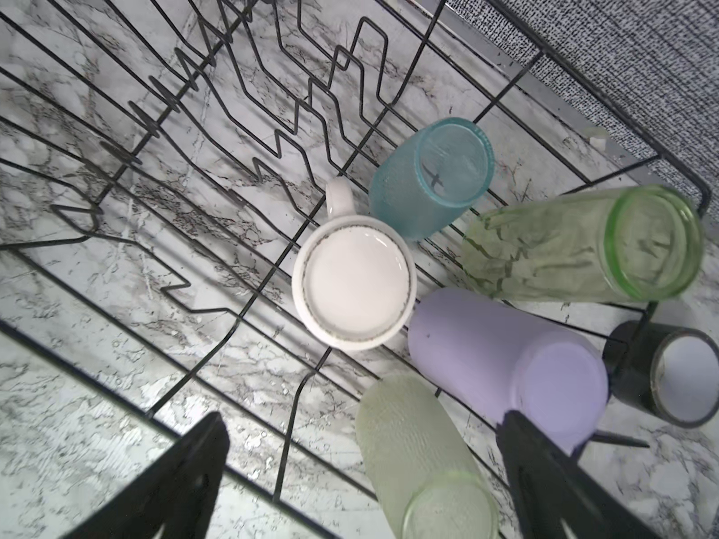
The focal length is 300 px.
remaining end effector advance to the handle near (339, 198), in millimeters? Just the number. 146
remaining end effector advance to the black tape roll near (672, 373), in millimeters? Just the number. 172
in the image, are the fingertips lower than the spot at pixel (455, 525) no
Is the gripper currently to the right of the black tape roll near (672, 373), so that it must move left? no
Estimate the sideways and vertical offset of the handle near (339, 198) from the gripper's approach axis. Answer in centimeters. left: 2 and up: 3
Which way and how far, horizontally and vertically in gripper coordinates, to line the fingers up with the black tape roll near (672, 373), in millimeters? right: 319 and down: 149
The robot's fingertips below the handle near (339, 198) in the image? yes
